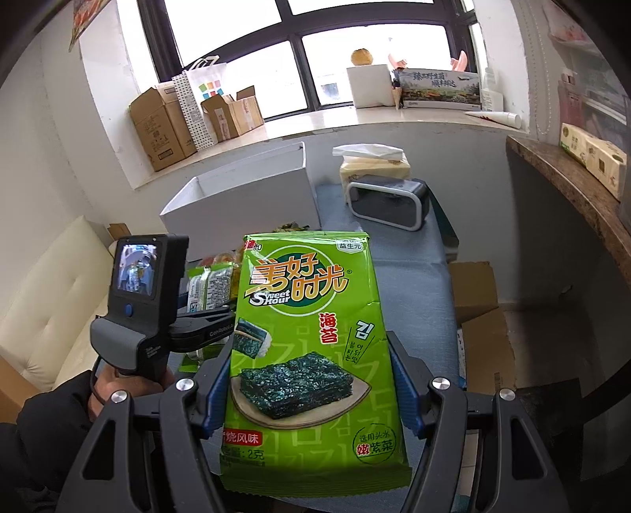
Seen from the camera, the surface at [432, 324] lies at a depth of 24.3 cm.
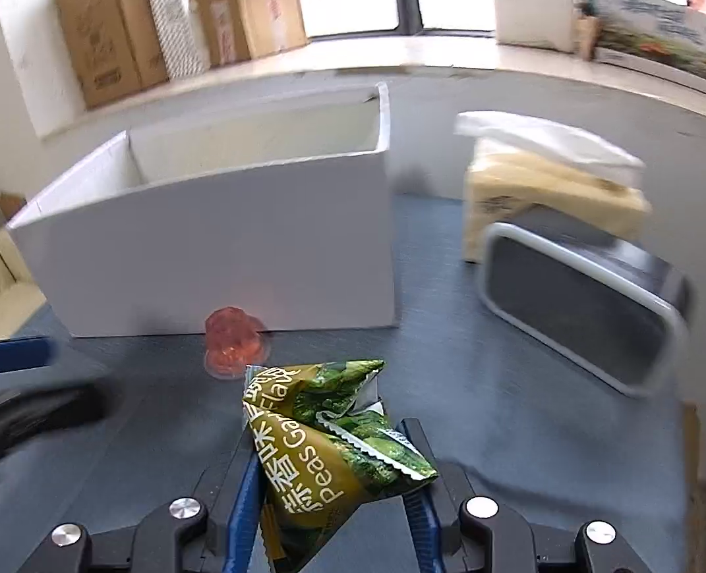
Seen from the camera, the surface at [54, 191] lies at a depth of 28.4 cm.
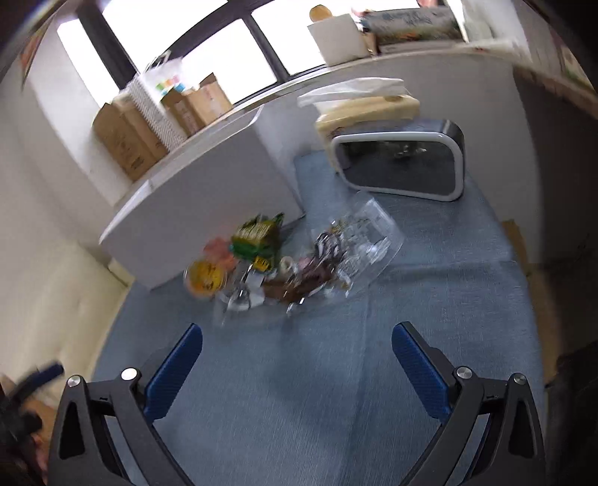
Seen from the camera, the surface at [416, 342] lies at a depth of 8.2 cm.
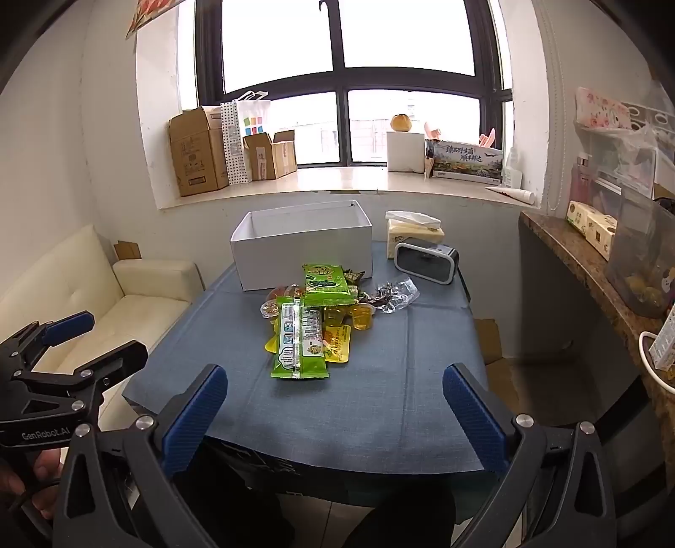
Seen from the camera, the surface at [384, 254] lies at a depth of 64.5 cm.
